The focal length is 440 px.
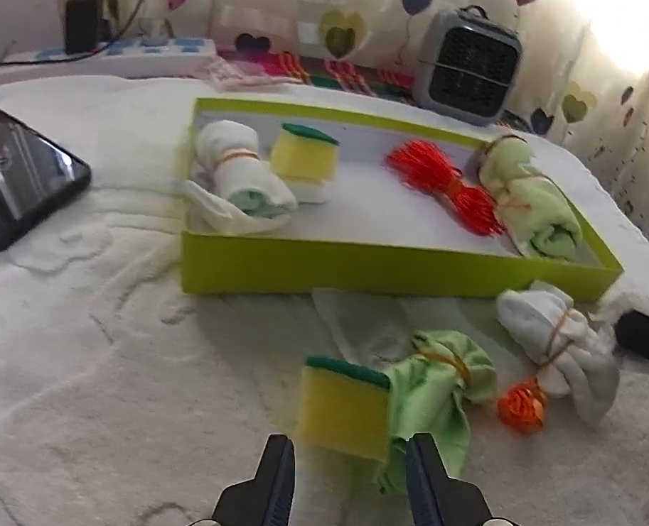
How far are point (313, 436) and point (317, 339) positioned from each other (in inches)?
2.59

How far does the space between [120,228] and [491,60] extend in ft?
1.42

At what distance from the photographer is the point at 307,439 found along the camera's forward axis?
13.1cm

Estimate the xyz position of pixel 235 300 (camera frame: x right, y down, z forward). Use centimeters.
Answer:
(-4.1, 1.7, 19.9)

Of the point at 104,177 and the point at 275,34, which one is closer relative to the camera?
the point at 104,177

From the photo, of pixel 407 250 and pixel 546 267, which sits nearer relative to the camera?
pixel 407 250

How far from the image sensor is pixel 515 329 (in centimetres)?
20.2

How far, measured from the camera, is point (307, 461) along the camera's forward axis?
14.9 cm

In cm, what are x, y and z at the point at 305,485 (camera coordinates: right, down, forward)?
(-0.8, 7.9, 14.1)

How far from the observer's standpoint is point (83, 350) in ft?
0.53

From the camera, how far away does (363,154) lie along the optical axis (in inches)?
12.58

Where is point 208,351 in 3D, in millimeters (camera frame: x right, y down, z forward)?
(-49, 36, 175)

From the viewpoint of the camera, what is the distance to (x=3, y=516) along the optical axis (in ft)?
0.33

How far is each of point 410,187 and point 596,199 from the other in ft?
0.91

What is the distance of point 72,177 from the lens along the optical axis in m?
0.22

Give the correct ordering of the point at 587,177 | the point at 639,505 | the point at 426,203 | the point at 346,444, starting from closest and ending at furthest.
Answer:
the point at 346,444 → the point at 639,505 → the point at 426,203 → the point at 587,177

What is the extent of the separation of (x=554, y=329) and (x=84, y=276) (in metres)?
0.23

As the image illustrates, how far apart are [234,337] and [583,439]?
179 millimetres

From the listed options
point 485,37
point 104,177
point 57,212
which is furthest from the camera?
point 485,37

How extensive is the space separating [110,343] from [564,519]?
211 mm

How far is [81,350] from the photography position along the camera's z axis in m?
0.16

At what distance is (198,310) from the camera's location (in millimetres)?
190

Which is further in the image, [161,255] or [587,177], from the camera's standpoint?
[587,177]
